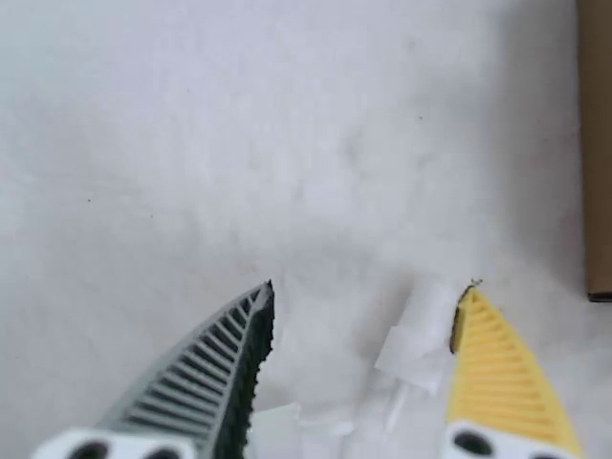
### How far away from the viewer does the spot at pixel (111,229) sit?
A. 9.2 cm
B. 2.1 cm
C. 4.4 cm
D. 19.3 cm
D.

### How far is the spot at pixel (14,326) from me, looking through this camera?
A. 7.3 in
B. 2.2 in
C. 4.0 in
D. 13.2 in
A.

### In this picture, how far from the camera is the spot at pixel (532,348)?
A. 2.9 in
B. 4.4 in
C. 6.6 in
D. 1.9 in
C.

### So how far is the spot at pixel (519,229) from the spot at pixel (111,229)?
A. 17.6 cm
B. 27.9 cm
A.

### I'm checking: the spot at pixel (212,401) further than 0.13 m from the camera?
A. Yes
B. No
B.

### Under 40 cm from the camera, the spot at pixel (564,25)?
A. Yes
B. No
A.

